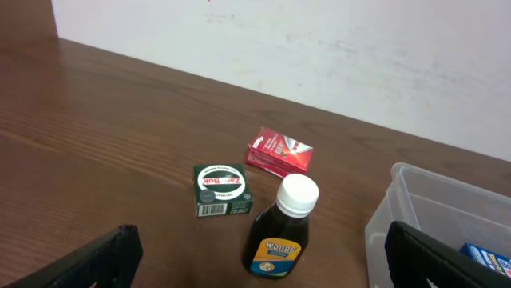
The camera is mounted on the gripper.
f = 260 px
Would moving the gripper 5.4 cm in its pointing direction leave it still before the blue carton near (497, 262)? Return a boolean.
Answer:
True
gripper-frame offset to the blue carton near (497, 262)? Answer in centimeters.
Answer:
26.4 cm to the right; 16.8 cm down; 12.6 cm forward
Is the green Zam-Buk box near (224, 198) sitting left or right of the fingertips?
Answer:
Left
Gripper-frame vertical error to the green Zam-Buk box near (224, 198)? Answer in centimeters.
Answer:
10.7 cm down
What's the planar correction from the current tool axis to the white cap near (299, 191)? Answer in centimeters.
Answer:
3.2 cm to the right; 4.5 cm down
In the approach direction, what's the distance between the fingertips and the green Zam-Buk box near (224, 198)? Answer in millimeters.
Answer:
160 mm
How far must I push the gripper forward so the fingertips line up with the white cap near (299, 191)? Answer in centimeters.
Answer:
8.9 cm
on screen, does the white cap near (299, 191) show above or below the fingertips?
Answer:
Above
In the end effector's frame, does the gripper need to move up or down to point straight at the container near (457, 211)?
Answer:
Down
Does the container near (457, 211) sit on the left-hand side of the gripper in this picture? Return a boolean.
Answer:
False
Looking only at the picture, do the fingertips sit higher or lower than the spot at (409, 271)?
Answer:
Higher
